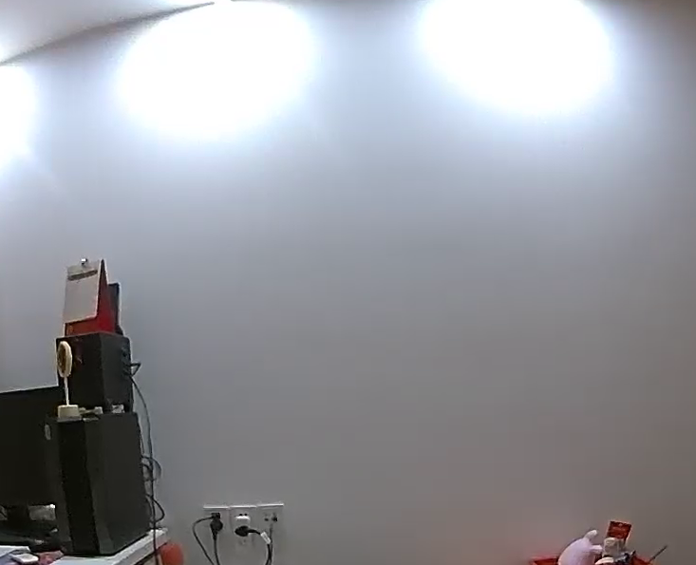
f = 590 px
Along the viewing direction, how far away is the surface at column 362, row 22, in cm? The surface at column 362, row 22 sits about 196.3 cm away.
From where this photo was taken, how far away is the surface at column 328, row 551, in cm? Maybe 158.7 cm.
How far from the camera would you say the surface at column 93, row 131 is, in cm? About 190.9 cm from the camera.
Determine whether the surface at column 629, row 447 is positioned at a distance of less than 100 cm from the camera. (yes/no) no
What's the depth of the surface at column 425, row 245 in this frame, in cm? That's 177.2 cm.
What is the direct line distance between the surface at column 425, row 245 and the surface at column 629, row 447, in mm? I get 894 mm.
